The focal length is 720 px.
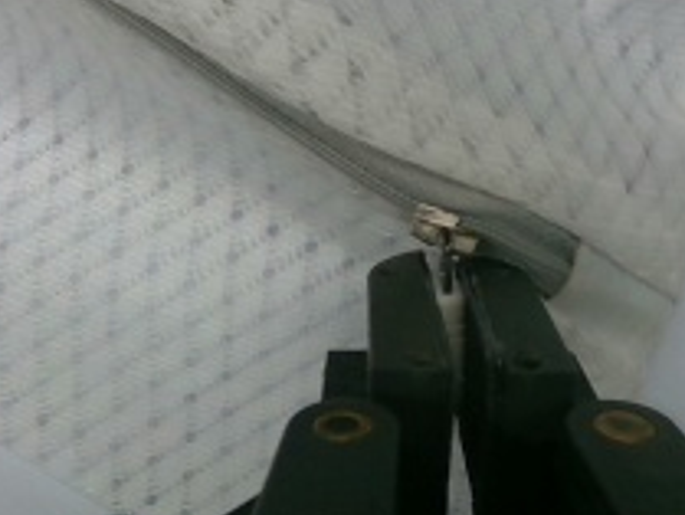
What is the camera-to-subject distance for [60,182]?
13.2 cm

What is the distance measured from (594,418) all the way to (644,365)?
62 millimetres

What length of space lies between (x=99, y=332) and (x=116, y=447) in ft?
0.069

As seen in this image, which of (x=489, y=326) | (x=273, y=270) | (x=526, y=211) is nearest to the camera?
(x=489, y=326)

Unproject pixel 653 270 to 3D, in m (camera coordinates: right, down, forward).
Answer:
(0.053, 0.002, 0.118)

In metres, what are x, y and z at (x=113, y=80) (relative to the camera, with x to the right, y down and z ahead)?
(-0.041, -0.032, 0.131)

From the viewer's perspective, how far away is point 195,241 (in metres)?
0.129

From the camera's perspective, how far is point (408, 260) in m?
0.100

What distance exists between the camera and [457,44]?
12.3 cm

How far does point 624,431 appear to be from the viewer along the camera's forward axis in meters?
0.063

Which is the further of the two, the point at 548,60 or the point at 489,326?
the point at 548,60

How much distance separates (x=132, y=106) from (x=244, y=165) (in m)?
0.023

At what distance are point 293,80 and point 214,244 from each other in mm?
32

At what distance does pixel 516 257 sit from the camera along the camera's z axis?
0.338ft

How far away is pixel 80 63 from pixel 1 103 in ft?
0.054

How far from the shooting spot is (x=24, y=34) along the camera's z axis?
0.133 meters

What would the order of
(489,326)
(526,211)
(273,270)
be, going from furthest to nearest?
1. (273,270)
2. (526,211)
3. (489,326)

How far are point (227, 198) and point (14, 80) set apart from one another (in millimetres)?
45

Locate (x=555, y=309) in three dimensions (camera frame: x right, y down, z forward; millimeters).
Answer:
(33, 8, 108)

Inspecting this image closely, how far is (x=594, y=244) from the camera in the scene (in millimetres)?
106

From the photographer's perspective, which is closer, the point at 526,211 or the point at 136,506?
the point at 526,211

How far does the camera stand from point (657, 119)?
119 millimetres

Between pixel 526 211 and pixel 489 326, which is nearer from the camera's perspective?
pixel 489 326
